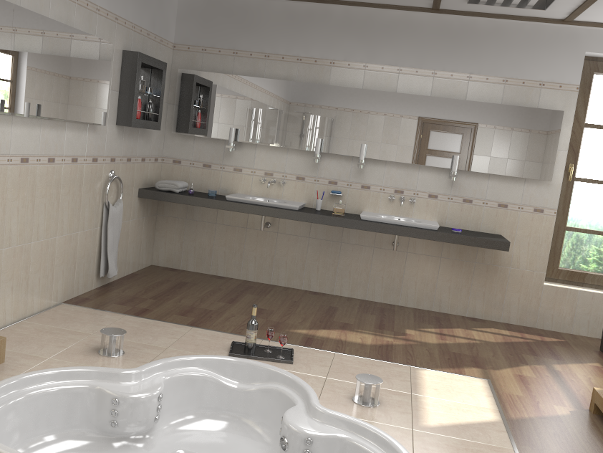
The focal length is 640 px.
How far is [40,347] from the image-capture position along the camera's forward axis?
11.9 ft

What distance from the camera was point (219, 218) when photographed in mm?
6058

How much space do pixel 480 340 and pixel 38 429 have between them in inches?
131

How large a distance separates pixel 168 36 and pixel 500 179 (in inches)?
128

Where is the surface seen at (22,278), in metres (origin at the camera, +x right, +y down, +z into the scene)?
(-1.78, 0.33, 4.02)

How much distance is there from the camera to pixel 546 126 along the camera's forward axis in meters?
5.43

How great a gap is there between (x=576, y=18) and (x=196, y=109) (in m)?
3.30

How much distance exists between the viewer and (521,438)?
329 cm

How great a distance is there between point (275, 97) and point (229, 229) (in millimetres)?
1307

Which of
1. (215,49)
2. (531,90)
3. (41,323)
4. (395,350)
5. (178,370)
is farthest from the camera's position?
(215,49)

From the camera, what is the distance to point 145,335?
409 centimetres

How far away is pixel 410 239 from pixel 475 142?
1.02m

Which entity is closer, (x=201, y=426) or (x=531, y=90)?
(x=201, y=426)

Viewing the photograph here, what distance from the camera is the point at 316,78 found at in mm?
5778

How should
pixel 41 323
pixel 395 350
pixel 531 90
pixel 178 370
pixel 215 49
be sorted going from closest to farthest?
pixel 178 370 → pixel 41 323 → pixel 395 350 → pixel 531 90 → pixel 215 49

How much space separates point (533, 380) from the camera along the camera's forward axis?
4244 mm

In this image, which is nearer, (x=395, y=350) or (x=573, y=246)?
(x=395, y=350)

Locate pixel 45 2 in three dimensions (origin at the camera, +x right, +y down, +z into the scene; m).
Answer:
(-1.56, -1.36, 3.83)

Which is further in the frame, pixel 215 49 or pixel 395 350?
pixel 215 49

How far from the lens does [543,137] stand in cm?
545

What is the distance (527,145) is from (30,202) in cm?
398

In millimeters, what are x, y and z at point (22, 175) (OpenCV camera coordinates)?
(-1714, -310, 3859)

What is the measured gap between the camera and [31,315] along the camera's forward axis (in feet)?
13.7
